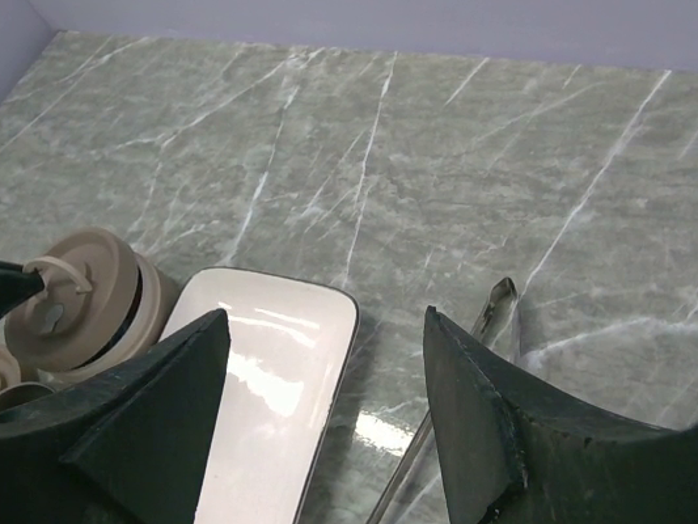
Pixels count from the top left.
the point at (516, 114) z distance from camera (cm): 44.2
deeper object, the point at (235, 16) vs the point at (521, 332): point at (235, 16)
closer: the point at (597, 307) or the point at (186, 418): point at (186, 418)
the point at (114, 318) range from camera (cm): 37.8
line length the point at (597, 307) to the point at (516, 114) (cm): 18.4
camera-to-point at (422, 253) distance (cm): 40.6
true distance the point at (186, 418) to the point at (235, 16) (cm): 56.8
